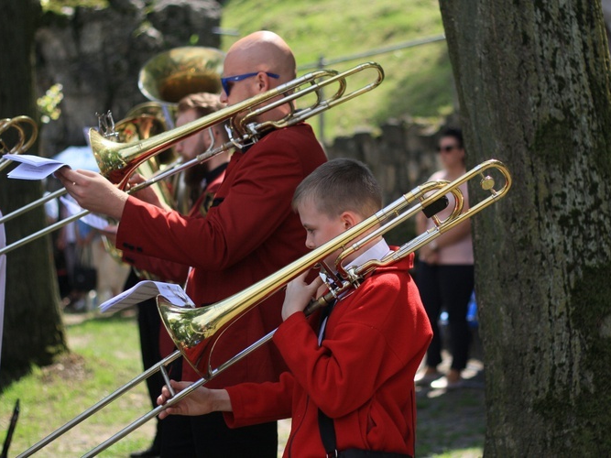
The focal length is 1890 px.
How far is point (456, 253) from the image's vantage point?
12.5 m

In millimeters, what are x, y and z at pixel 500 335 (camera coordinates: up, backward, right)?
(-380, -6721, 695)

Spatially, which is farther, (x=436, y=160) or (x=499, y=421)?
(x=436, y=160)

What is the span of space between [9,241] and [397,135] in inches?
259

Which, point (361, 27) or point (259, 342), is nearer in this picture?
point (259, 342)

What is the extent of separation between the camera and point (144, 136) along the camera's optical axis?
929 centimetres

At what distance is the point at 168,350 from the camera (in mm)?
6775

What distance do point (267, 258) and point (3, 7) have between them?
7857 millimetres

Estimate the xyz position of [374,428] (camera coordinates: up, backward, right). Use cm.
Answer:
(-49, -467, 17)

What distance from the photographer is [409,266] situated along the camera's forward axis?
497 centimetres

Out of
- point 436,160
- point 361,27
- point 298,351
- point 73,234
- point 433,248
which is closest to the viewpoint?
point 298,351

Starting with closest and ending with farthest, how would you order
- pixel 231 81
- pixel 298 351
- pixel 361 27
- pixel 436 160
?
1. pixel 298 351
2. pixel 231 81
3. pixel 436 160
4. pixel 361 27

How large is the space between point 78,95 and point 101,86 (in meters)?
0.36

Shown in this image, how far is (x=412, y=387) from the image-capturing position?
4.96 meters

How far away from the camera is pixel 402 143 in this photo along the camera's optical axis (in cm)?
1876

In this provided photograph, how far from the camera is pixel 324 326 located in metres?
4.95

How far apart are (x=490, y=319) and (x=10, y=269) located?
23.9ft

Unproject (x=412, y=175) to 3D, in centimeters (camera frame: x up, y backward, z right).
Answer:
(53, -1853, 105)

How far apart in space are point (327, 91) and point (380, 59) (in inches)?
206

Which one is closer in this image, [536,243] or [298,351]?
[298,351]

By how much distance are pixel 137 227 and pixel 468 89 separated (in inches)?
65.6

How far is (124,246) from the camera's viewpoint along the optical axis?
564 cm

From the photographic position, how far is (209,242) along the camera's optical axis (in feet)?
18.5
